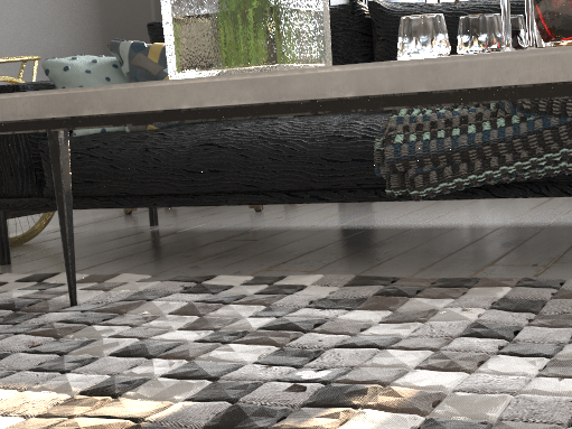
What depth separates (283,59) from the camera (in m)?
1.63

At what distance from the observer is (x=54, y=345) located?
2.04 meters

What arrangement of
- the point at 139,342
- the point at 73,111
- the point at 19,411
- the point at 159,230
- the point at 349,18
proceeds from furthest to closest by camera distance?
the point at 159,230, the point at 349,18, the point at 139,342, the point at 19,411, the point at 73,111

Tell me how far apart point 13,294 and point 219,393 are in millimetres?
1206

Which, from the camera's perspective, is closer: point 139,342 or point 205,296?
point 139,342

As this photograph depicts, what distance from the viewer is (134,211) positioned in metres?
4.72

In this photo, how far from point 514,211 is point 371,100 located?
247cm

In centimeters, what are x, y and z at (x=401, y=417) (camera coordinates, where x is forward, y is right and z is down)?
(138, 16, 28)

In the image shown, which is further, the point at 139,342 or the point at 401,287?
the point at 401,287

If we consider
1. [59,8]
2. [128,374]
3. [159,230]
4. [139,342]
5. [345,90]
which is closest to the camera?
[345,90]

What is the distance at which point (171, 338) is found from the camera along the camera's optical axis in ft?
6.54

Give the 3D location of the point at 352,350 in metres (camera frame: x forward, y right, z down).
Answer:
(1.77, 0.12, 0.24)

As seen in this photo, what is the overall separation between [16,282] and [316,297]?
987mm

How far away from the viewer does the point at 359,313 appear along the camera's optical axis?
2086mm

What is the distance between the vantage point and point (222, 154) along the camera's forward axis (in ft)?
9.34

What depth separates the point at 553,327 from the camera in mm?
1829

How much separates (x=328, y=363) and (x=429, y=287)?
63cm

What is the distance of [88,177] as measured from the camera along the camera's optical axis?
304cm

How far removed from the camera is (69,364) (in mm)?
1862

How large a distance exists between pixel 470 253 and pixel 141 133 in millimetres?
1086

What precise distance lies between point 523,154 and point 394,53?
896 mm

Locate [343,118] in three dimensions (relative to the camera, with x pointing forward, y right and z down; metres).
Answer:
(2.87, 0.17, -0.28)

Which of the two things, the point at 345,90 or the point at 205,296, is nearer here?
the point at 345,90
